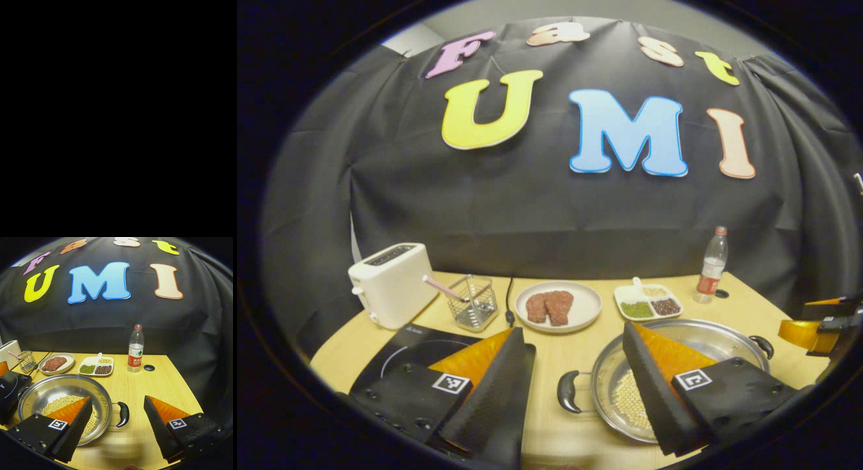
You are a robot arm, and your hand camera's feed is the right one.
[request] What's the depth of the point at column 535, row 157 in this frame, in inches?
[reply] It's roughly 22.1 in from the lens.
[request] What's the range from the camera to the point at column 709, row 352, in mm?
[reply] Depth: 238 mm.
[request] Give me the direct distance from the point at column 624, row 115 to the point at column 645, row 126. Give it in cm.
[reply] Around 7.7 cm, point to point.
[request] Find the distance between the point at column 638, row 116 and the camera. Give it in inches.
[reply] The camera is 20.2 in from the point at column 638, row 116.
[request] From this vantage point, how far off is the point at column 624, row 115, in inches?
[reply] It's about 20.2 in away.
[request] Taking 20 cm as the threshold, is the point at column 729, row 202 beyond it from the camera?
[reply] Yes
